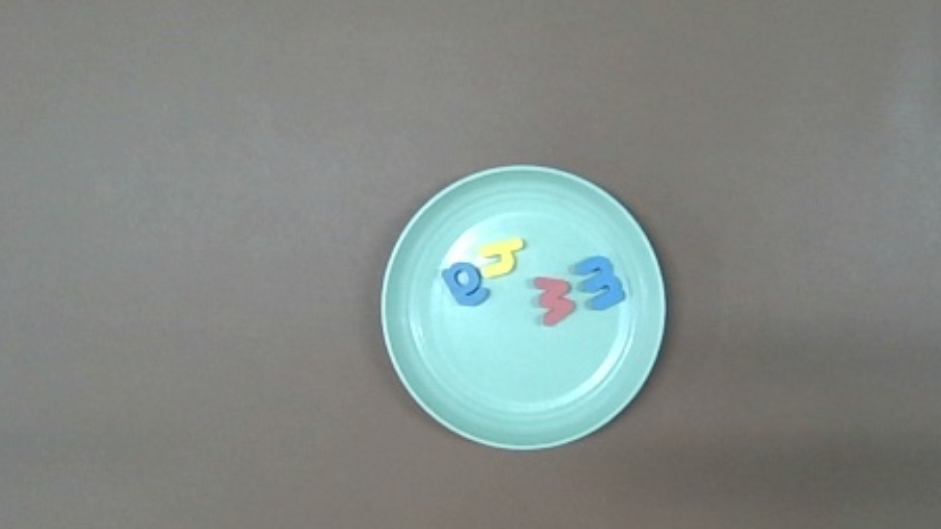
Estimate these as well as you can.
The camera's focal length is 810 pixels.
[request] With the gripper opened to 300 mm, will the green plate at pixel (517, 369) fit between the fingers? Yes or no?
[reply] Yes
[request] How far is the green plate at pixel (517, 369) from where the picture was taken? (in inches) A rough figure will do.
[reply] Approximately 23 in
